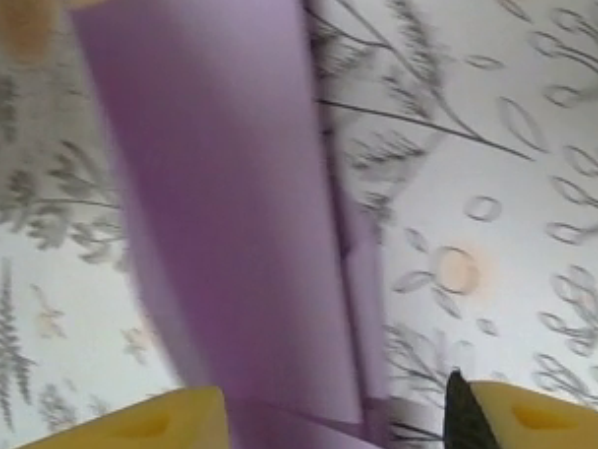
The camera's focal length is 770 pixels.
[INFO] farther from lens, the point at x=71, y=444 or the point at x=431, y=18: The point at x=431, y=18
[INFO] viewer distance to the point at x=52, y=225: 24.7 cm
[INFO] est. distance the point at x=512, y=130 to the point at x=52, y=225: 16.4 cm
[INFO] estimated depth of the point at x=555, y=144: 12.7 cm
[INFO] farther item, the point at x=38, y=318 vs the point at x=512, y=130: The point at x=38, y=318
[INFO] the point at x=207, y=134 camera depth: 18.2 cm
